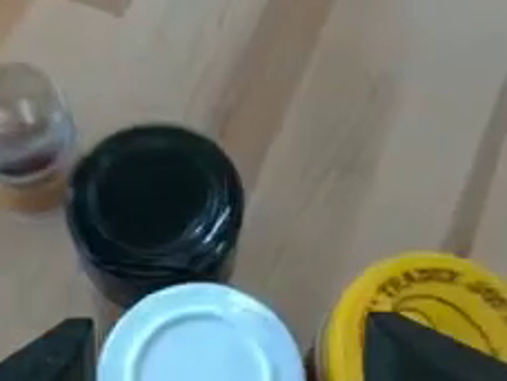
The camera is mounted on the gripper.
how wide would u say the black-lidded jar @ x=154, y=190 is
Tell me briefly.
Around 1.7 in across.
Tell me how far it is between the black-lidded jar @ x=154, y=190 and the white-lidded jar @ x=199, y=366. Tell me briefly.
That's roughly 1.8 in.
